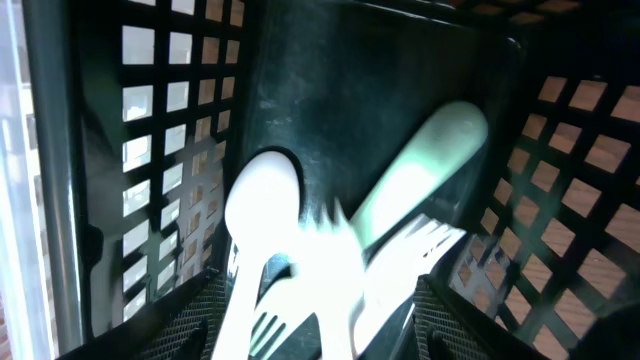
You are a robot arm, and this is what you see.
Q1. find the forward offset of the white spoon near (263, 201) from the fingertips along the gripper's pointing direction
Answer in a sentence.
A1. It's 5.6 cm.

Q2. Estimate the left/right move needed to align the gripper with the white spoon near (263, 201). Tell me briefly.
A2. 2.4 cm to the left, approximately.

